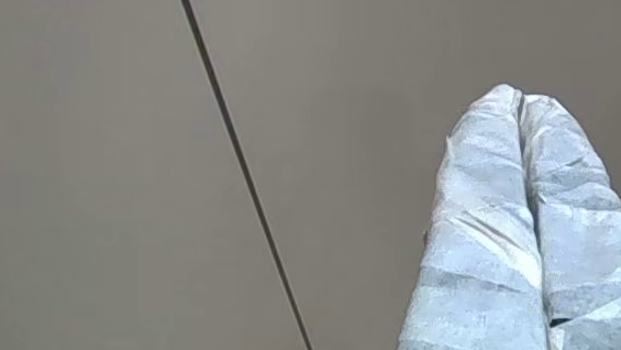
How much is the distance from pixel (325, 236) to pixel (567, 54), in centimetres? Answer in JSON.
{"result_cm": 28}
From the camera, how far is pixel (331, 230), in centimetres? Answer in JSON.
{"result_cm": 67}
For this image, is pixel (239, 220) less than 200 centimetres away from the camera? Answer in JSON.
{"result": true}
